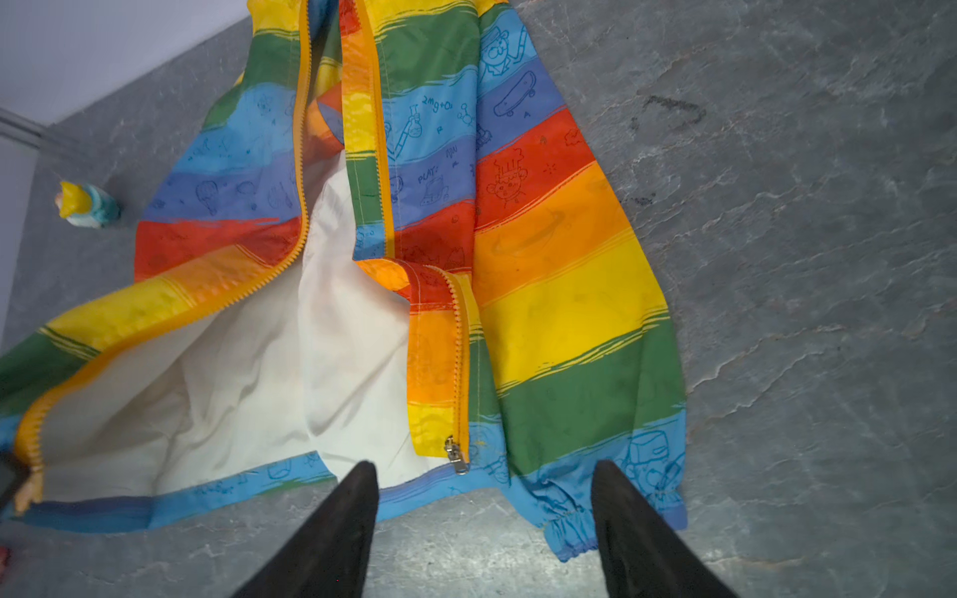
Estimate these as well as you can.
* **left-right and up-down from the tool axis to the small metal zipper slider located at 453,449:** 1.5 cm left; 8.0 cm down
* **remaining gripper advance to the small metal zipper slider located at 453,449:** 7.5 cm
